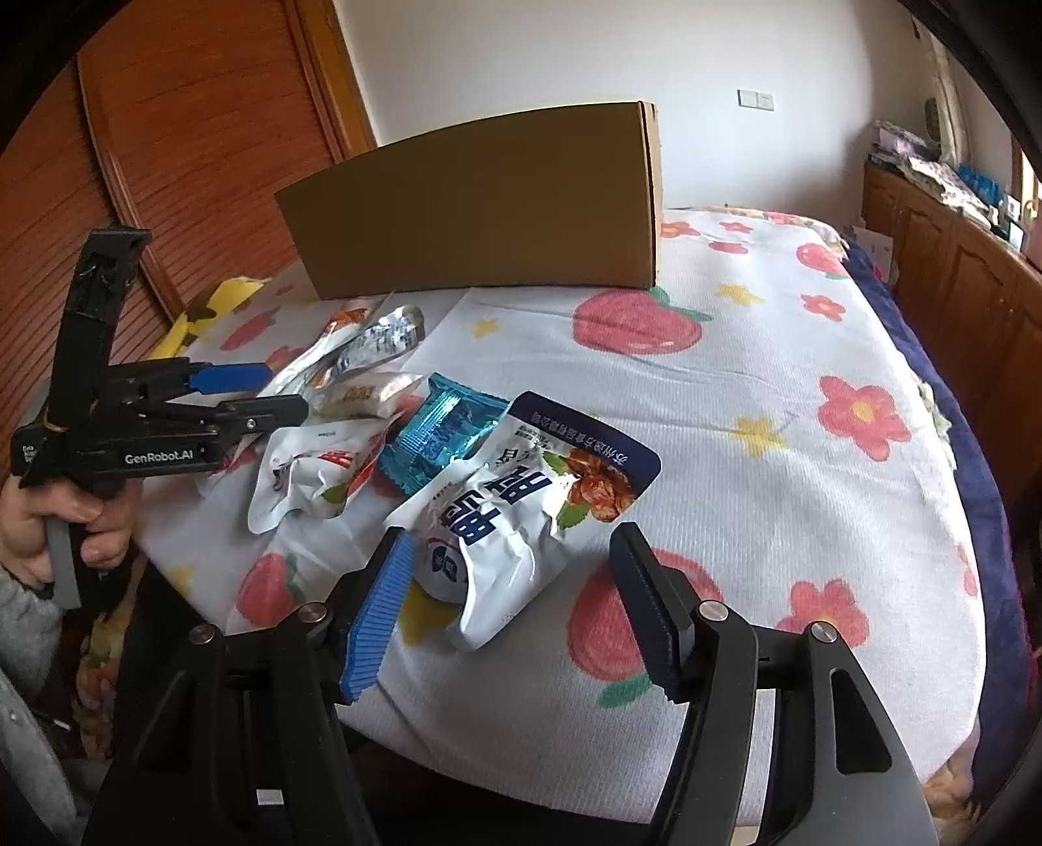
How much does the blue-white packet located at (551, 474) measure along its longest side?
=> 8.3 cm.
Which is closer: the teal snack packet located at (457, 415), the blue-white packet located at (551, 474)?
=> The blue-white packet.
